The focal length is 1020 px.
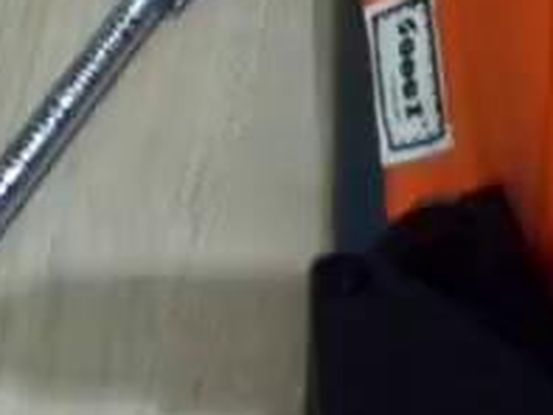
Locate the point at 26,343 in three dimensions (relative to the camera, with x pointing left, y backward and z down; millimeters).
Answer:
(61, -254, 33)

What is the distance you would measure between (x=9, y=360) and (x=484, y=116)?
134 millimetres

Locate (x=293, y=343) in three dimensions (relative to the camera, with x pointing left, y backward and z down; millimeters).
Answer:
(-4, -255, 33)

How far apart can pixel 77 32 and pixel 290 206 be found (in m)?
0.07

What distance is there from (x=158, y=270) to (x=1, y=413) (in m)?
0.05

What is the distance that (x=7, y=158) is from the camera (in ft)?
0.84

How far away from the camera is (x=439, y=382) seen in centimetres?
13.3

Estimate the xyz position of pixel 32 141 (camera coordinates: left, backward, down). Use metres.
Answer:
(0.061, -0.256, -0.017)

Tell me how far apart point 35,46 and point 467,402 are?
0.18 metres

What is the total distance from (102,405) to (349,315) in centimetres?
12.2

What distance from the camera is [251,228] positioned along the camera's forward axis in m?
0.26

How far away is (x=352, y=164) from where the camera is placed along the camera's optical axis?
263mm

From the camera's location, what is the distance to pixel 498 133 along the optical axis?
0.18 metres

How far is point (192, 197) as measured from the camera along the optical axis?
262 millimetres

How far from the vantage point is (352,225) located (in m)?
0.26

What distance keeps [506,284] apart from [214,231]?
117 millimetres

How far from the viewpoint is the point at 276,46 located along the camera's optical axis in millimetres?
270

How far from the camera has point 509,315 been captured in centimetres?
14.7
